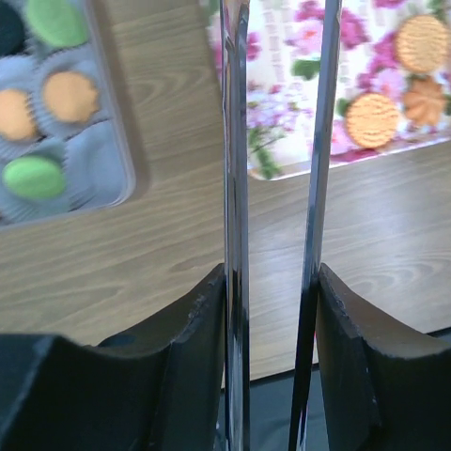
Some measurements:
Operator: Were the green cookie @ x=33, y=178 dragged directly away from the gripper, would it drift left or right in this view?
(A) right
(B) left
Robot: (B) left
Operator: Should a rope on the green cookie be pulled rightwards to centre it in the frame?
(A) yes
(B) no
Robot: (A) yes
